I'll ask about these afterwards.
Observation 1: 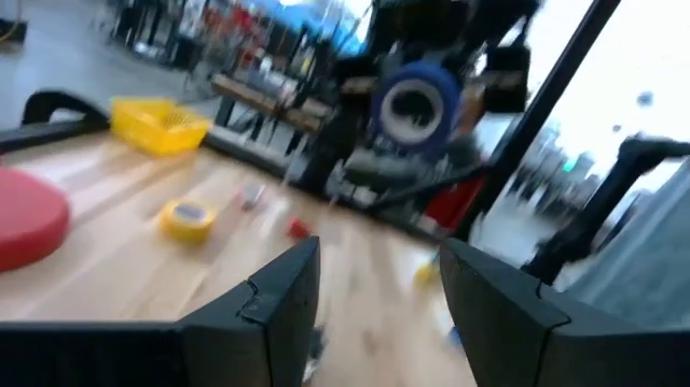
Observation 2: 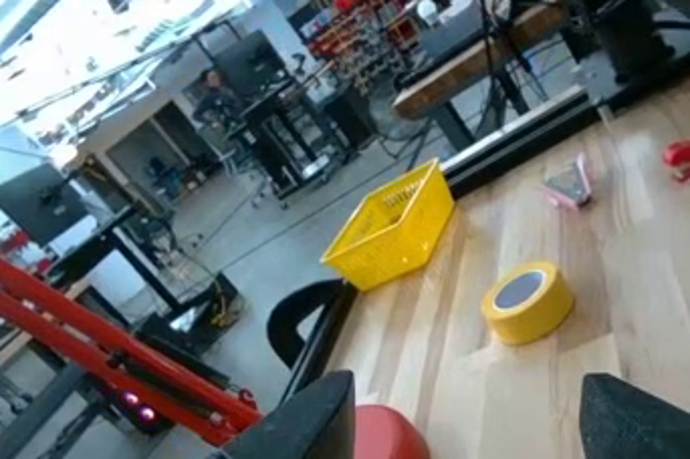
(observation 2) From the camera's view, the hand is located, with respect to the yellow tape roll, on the left.
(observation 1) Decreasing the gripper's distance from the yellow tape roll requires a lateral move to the left.
